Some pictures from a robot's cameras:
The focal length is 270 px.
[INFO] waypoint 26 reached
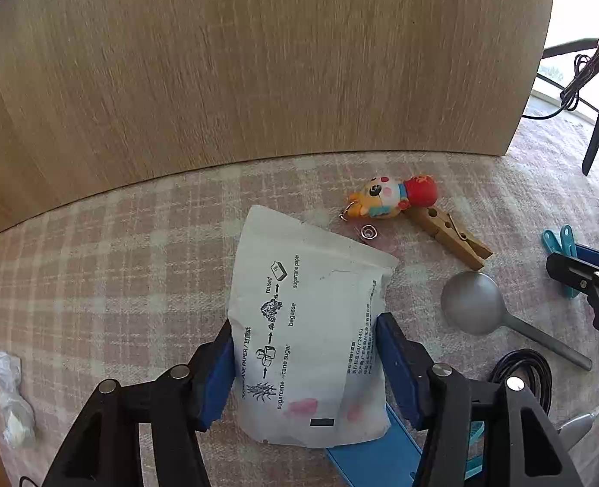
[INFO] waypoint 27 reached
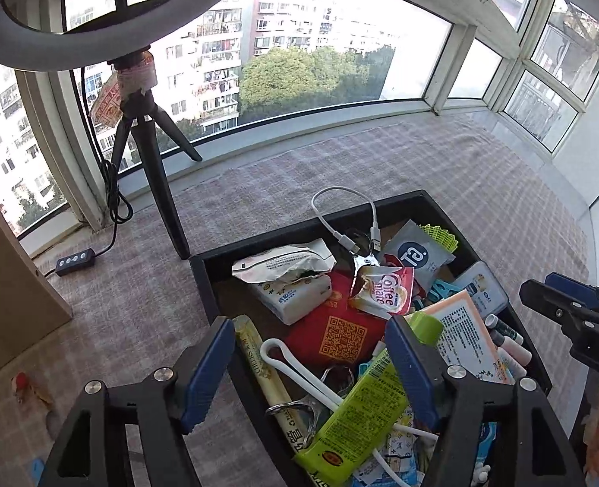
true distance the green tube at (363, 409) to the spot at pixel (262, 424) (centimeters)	7.5
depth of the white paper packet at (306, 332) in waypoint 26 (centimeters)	10.0
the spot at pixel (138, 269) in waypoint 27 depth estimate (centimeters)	26.8
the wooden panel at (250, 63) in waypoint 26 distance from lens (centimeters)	12.3
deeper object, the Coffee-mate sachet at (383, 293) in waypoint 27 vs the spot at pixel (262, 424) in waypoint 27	Coffee-mate sachet at (383, 293) in waypoint 27
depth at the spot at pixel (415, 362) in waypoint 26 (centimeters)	7.6
